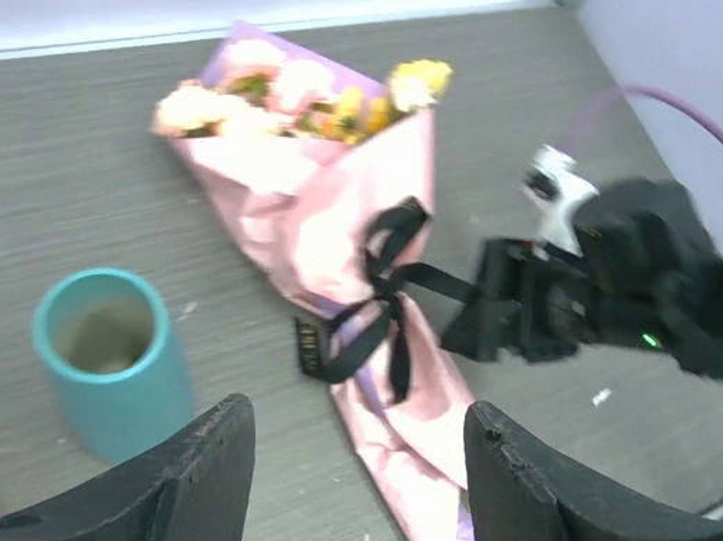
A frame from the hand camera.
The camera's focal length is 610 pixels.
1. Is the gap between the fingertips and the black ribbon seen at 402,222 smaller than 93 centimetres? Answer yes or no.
Yes
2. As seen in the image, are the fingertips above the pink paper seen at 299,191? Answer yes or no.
No
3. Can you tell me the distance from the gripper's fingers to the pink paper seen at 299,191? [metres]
0.430 metres
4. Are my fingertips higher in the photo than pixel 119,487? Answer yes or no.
Yes
